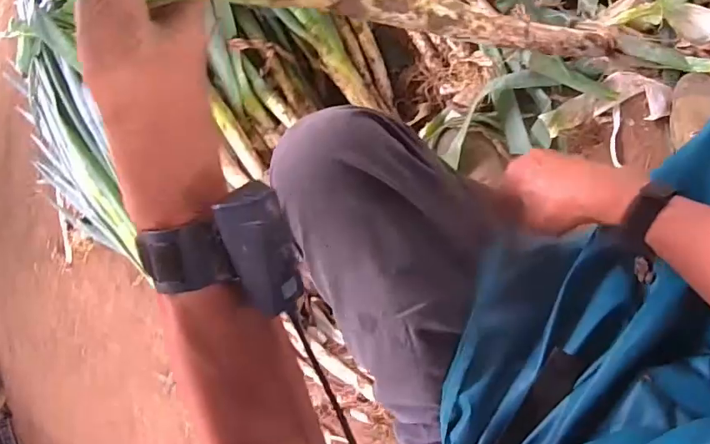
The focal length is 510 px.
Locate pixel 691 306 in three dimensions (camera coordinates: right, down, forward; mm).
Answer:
(274, 77, 356)

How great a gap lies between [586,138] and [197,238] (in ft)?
2.11

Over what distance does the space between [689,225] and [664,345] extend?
10.8 centimetres

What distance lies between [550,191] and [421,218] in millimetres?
109

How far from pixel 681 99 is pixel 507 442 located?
22.52 inches

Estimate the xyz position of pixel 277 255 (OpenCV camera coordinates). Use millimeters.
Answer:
(-41, 18, 272)

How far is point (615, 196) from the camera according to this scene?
1.178ft

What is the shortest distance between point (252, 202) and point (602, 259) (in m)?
0.32

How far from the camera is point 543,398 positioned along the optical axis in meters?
0.39

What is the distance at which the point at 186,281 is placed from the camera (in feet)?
0.90

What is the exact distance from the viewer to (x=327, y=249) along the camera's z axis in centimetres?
40.6

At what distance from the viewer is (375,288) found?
0.40m

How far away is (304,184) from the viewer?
404 millimetres

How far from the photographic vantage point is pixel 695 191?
1.183 feet

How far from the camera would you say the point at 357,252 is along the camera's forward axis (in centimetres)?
39.8

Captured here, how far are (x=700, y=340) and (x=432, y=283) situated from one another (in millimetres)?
232

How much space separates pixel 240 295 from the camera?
0.30 m

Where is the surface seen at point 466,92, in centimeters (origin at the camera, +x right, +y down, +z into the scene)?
(17.0, -20.0, 76.5)
